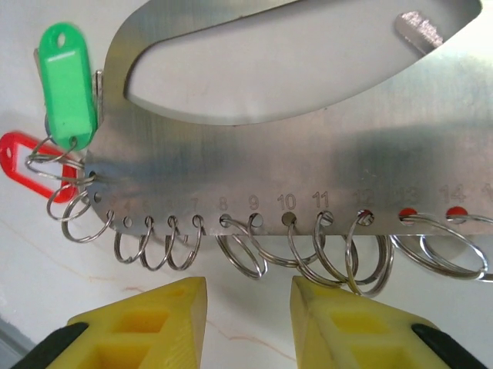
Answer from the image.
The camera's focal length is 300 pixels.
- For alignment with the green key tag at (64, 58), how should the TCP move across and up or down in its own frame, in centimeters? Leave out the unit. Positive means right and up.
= -7.2, 6.4
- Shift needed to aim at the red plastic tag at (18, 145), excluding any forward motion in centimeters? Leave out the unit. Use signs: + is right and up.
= -10.3, 2.8
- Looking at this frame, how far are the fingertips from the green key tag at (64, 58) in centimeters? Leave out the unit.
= 11.1
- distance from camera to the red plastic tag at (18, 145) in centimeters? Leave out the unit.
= 13.4
